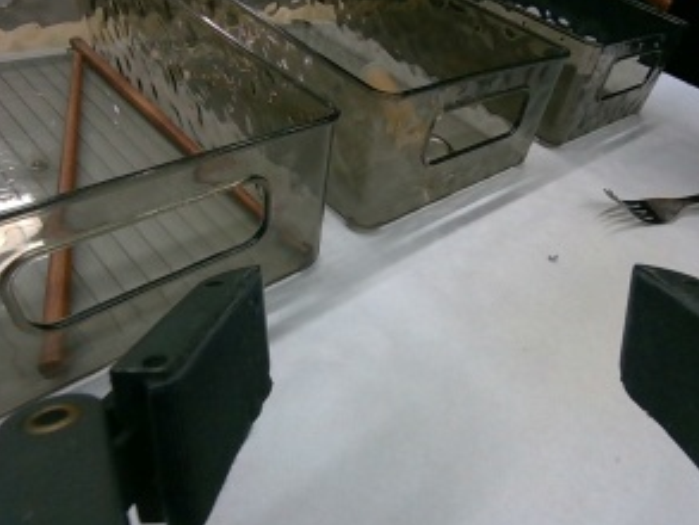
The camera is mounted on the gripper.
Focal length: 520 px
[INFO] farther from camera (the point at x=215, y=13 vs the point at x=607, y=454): the point at x=215, y=13
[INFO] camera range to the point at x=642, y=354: 0.09 m
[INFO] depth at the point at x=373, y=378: 0.20 m
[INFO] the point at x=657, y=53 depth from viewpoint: 0.37 m
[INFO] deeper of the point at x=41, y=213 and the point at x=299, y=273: the point at x=299, y=273
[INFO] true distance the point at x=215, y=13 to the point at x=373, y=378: 0.22 m
